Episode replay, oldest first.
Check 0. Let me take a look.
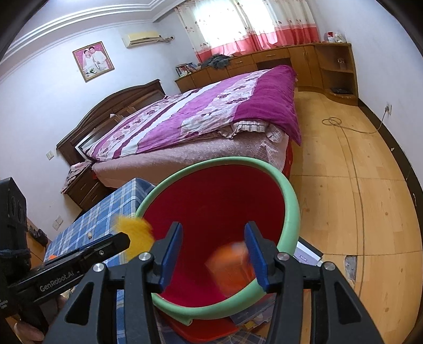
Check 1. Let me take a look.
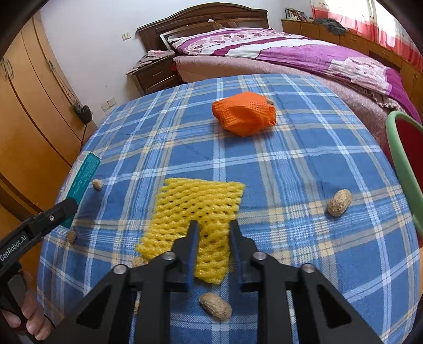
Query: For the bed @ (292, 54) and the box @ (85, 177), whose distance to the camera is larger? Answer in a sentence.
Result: I'd go with the bed.
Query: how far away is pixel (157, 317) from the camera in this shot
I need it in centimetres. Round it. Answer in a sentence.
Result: Its depth is about 4 centimeters.
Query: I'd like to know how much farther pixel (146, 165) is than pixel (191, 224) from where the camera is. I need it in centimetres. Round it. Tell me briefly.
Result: Looks like 9 centimeters.
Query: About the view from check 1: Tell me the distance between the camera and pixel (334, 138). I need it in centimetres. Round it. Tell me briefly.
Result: Estimated at 16 centimeters.
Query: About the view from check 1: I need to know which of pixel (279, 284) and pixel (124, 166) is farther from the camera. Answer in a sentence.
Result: I'd go with pixel (124, 166).
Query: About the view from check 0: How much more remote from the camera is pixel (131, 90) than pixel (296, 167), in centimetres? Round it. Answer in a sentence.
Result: I'd say 121 centimeters.
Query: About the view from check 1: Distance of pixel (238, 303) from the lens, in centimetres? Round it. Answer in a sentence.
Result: The camera is 9 centimeters from pixel (238, 303).
